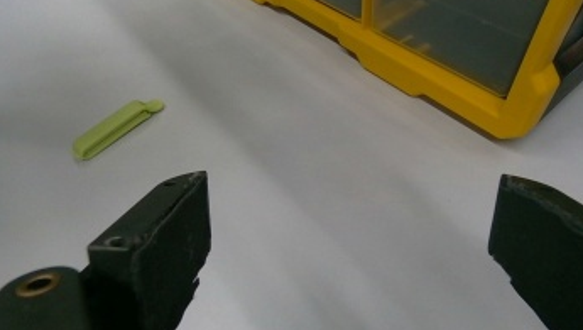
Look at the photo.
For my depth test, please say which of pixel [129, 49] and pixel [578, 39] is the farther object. Pixel [129, 49]
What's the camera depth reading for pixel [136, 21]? 366 millimetres
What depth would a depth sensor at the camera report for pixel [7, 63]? 341 millimetres
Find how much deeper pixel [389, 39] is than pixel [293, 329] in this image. 91 millimetres
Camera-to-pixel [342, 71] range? 282 millimetres
